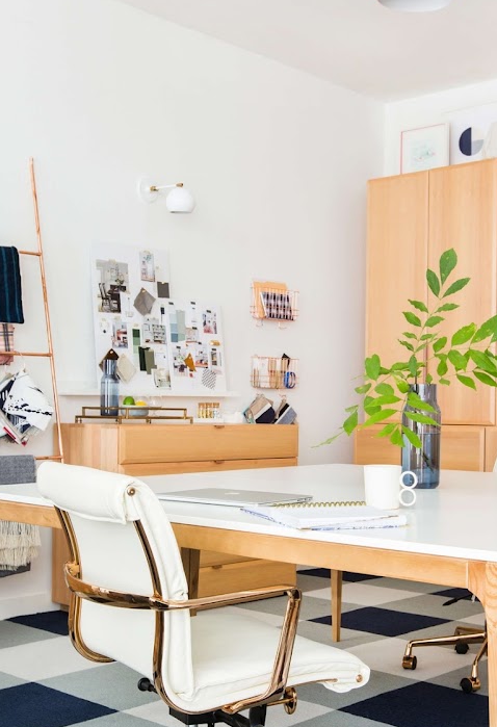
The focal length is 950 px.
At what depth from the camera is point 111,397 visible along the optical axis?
4.67m

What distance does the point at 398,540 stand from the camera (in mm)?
1722

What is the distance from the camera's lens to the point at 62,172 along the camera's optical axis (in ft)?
15.3

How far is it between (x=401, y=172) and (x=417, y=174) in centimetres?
53

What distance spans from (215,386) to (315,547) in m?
3.44

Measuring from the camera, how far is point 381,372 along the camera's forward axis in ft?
9.05

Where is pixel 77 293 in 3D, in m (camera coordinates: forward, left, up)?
(4.71, 0.84, 0.34)

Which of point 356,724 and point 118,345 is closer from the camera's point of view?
point 356,724

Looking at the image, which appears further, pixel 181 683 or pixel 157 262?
pixel 157 262

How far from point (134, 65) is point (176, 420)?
185cm

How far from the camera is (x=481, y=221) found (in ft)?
17.9

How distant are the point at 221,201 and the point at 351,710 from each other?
10.6 ft

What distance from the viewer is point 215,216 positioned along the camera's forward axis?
17.8 ft

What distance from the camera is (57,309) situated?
15.1ft

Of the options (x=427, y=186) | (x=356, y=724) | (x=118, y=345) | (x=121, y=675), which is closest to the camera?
(x=356, y=724)

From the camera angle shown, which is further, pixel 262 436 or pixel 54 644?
pixel 262 436

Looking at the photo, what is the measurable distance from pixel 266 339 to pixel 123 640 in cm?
379

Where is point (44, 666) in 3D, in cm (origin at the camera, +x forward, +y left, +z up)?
(354, 77, -113)

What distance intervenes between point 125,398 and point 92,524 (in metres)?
2.77

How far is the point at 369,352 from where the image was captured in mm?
5947

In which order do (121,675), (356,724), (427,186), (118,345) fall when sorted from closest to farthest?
(356,724) → (121,675) → (118,345) → (427,186)

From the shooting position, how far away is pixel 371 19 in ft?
16.7

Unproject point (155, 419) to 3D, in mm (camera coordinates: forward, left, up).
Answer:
(4715, 461, -279)
